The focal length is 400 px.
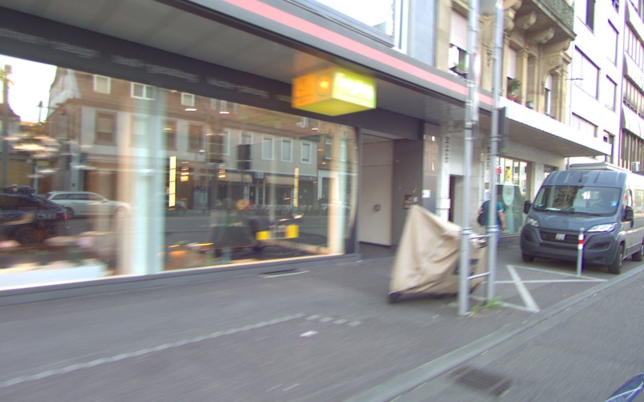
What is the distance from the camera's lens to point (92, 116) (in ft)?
28.6

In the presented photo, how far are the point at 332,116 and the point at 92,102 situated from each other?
4717mm

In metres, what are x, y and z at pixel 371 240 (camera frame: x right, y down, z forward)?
(1.49, 1.17, 12.66)

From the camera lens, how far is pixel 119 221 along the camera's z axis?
6425mm

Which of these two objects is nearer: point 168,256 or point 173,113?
point 168,256

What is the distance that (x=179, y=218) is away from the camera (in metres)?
9.04

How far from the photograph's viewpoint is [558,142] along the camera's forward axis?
51.3ft

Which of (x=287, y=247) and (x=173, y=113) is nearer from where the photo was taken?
(x=173, y=113)

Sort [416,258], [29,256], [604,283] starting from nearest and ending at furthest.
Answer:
[416,258]
[29,256]
[604,283]

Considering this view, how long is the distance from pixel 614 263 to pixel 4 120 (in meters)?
14.8

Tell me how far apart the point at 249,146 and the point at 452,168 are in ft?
21.7

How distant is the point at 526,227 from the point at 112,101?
9.90 metres

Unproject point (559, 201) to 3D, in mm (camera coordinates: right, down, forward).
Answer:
(6620, 10, 11885)

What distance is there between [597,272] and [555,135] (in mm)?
6275

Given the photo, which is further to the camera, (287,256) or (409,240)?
(287,256)

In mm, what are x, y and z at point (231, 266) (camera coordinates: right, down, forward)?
(-1553, 1072, 6787)

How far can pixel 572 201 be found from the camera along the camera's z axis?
1157cm

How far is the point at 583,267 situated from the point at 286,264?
6.85 m

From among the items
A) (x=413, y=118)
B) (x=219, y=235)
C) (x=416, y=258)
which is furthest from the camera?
(x=413, y=118)

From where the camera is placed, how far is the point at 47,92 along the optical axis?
6.67 m

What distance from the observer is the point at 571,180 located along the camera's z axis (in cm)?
1101

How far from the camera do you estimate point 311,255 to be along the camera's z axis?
8341mm

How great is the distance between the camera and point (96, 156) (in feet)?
19.0
